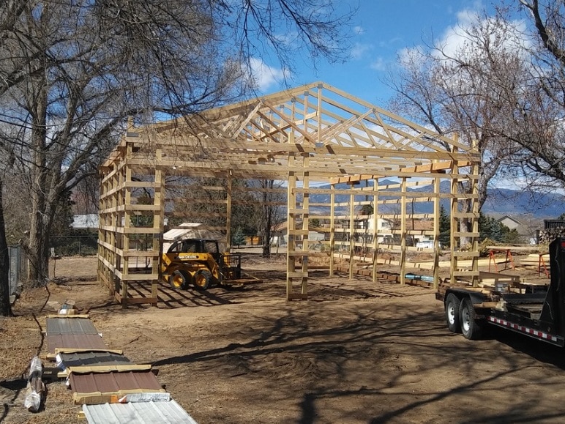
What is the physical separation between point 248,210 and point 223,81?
32.6 metres

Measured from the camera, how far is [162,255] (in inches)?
687

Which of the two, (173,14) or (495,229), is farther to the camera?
(495,229)

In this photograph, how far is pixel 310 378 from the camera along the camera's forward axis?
7.60 metres

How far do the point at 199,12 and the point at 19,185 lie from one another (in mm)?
5803

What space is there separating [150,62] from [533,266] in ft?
60.4

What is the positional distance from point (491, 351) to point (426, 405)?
3210 millimetres

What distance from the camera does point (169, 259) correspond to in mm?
17367

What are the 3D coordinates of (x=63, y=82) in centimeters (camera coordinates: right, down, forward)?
(-291, -172, 744)

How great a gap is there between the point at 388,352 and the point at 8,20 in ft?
23.4

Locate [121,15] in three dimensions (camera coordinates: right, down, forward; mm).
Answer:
(-1808, -2205, 6274)

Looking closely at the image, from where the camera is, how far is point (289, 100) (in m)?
15.7

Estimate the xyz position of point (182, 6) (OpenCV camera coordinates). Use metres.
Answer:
(-1.25, -2.57, 6.98)

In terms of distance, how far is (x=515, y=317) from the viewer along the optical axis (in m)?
8.48

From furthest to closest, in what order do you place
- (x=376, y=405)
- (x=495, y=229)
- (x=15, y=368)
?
(x=495, y=229) > (x=15, y=368) > (x=376, y=405)

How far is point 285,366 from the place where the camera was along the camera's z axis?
325 inches

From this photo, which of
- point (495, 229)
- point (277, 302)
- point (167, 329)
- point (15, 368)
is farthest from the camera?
point (495, 229)

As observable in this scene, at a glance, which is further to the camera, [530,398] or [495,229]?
[495,229]

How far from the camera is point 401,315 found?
12.6 meters

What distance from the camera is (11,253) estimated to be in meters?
16.1

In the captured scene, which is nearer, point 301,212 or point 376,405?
point 376,405

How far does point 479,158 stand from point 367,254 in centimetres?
956

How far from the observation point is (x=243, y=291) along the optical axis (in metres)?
17.1
